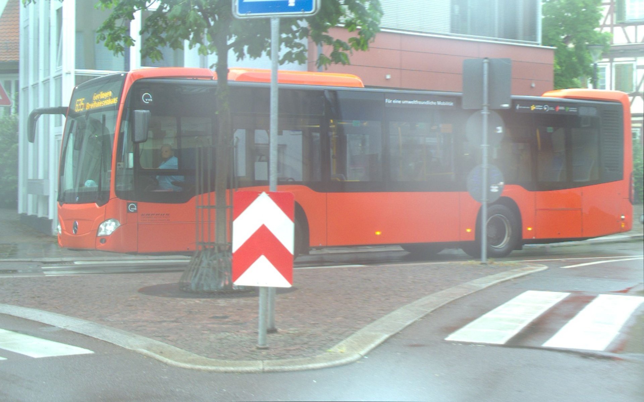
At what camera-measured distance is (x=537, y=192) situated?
66.4ft

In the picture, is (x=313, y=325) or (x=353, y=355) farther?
(x=313, y=325)

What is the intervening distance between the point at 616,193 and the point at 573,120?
5.67 feet

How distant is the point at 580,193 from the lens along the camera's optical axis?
68.1 feet

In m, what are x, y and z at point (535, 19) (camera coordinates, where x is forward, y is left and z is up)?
(27.92, -5.24, 4.29)

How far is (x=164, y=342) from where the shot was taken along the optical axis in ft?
31.3

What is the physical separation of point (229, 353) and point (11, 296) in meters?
5.14

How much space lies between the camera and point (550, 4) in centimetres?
2814

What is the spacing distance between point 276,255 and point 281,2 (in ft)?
7.51

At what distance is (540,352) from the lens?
9.21 metres

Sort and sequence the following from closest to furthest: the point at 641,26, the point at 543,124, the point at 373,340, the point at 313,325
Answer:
the point at 373,340
the point at 313,325
the point at 543,124
the point at 641,26

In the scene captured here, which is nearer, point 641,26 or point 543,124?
point 543,124

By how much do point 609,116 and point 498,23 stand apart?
6358 millimetres

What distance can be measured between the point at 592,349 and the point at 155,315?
4208 millimetres

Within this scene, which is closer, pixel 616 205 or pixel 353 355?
pixel 353 355

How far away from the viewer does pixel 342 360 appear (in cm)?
895

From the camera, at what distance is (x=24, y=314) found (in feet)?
38.1

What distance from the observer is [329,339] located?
29.7ft

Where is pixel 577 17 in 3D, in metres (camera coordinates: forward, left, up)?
(34.01, -7.61, 5.29)

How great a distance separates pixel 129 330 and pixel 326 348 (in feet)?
7.05

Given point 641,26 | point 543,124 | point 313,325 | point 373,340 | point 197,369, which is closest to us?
point 197,369

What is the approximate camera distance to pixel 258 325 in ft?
35.4

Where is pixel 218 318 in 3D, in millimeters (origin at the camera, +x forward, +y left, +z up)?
(11205, 987, -1178)
